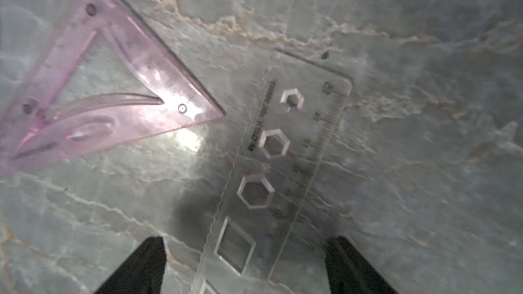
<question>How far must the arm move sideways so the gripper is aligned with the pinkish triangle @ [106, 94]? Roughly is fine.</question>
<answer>Left by 6 centimeters.</answer>
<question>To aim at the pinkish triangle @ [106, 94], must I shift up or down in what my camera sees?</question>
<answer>Up.</answer>
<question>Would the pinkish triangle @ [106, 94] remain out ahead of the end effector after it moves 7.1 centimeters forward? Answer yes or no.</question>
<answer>No.</answer>
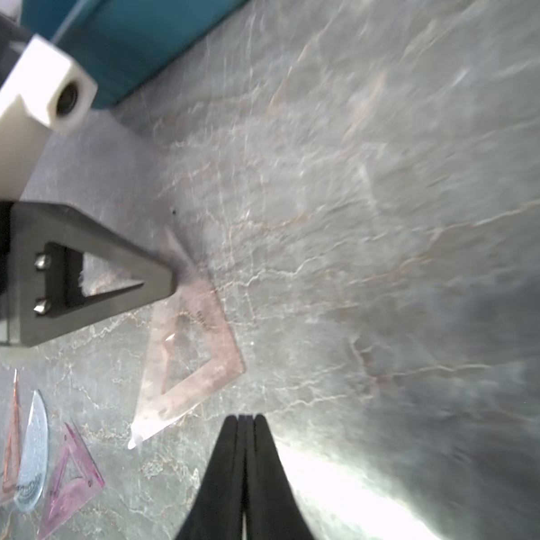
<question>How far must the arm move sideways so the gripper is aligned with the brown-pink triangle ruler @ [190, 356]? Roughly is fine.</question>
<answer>Left by 3 centimeters.</answer>
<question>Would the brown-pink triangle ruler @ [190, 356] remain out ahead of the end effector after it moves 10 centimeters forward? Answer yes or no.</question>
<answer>No.</answer>
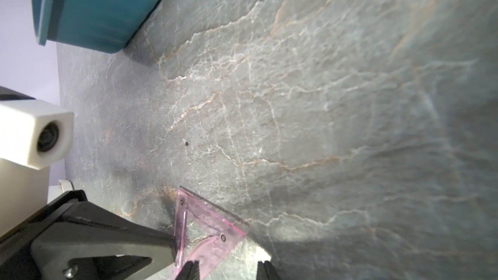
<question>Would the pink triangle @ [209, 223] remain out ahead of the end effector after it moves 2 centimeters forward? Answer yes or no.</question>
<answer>Yes.</answer>
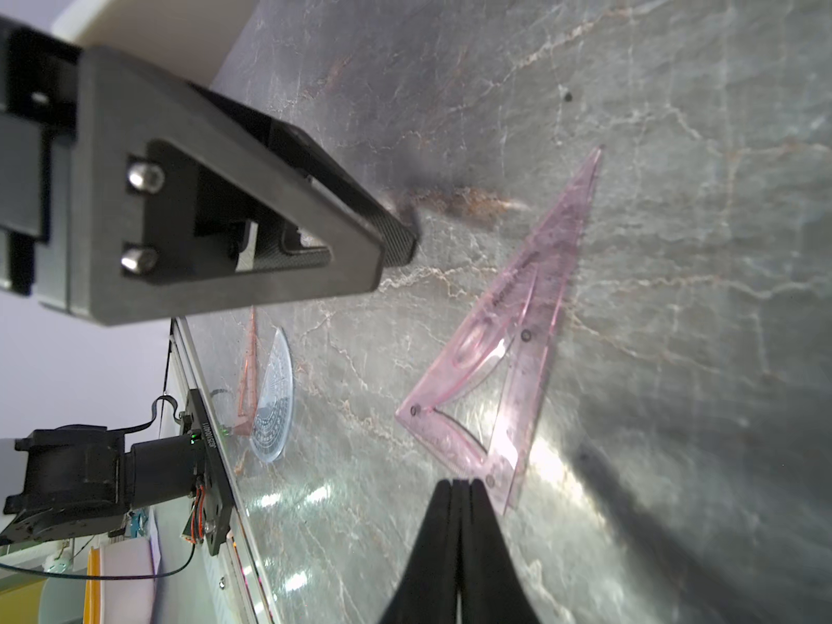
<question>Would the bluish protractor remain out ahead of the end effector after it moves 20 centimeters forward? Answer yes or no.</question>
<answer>No.</answer>
